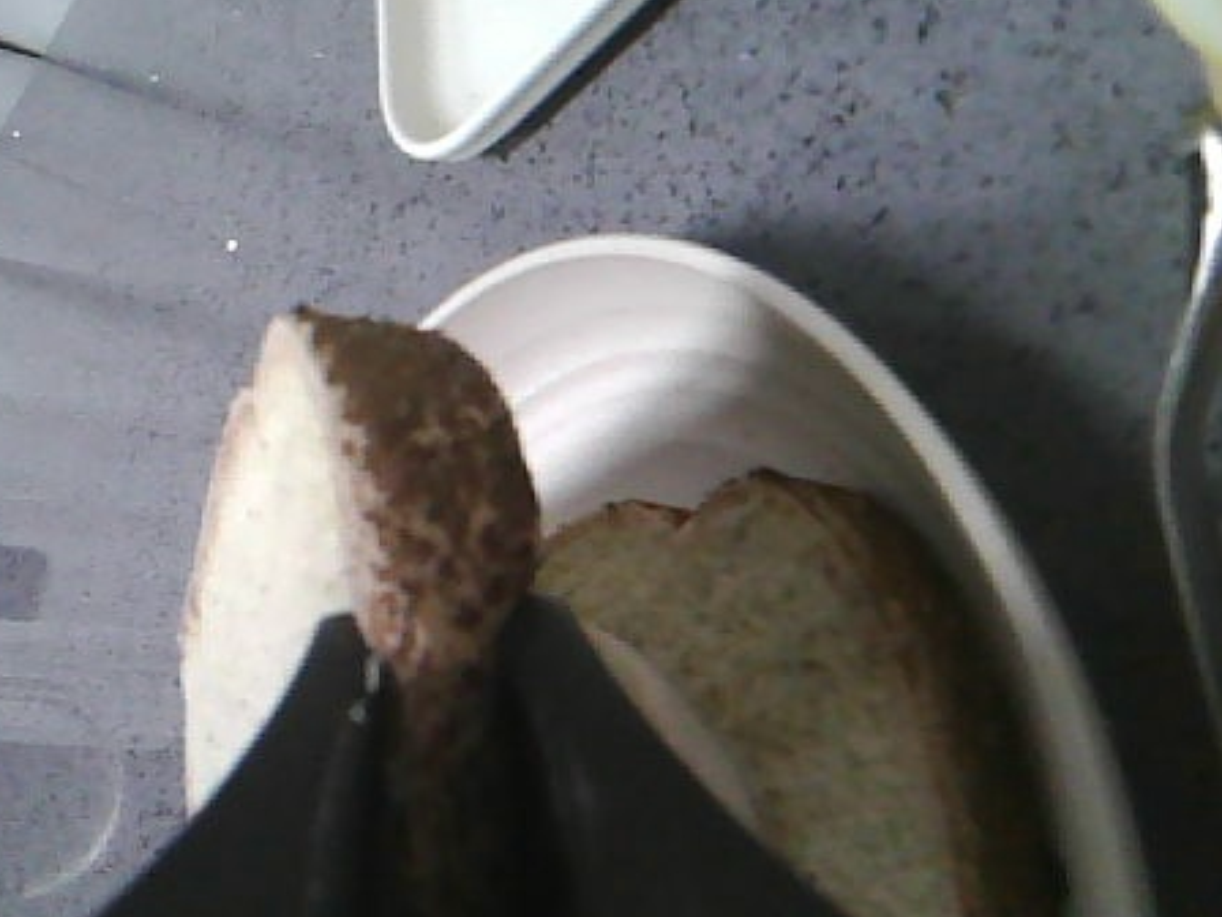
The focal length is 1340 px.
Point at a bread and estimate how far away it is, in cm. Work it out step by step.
Pixel: (795, 609)
Endpoints: (757, 805), (965, 617)
Apparent size = √((965 − 757)² + (805 − 617)²) = 280 px
True size ≈ 3.4 cm
Depth = focal length × true size ÷ apparent size = 1340 × 3.4 ÷ 280 = 16.3 cm
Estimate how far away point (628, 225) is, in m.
0.24
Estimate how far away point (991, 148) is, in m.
0.18
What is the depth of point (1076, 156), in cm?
16.8
